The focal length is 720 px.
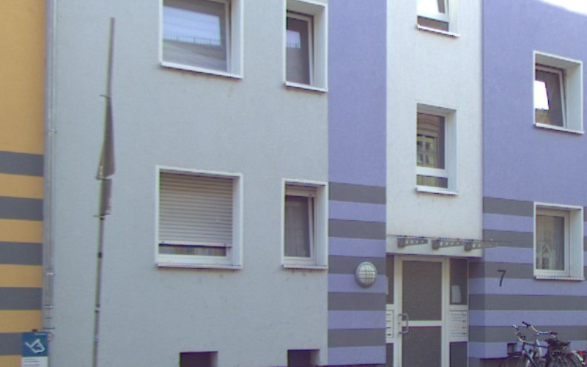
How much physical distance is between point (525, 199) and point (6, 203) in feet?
29.1

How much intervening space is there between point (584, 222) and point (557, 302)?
1.68m

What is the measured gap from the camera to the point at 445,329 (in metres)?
12.8

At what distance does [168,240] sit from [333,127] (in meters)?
3.15

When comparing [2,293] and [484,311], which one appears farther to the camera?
[484,311]

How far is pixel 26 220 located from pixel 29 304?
1048 millimetres

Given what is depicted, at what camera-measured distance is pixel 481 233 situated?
41.6 feet

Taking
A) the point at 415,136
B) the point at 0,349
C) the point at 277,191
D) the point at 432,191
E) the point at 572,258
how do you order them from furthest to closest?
the point at 415,136 → the point at 572,258 → the point at 432,191 → the point at 277,191 → the point at 0,349

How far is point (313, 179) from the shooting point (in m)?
11.8

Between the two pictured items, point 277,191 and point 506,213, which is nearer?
point 277,191

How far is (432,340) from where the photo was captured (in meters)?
12.6

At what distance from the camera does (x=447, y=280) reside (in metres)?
13.0

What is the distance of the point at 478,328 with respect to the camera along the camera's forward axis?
1264 centimetres

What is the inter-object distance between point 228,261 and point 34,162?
116 inches

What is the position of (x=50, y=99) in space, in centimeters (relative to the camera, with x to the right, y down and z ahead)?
(-321, -104, 1003)

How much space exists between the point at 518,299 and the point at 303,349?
4.31 m

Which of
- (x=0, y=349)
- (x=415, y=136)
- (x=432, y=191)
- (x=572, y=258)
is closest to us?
(x=0, y=349)

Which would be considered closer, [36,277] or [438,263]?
[36,277]

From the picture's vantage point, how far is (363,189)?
11.9 metres

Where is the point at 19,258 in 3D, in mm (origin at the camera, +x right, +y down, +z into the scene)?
(-3547, 946, 9533)

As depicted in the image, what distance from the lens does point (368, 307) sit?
11.6 meters

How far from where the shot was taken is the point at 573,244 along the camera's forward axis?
1386cm

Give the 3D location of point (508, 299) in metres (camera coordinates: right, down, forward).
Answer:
(3.95, 2.02, 12.89)
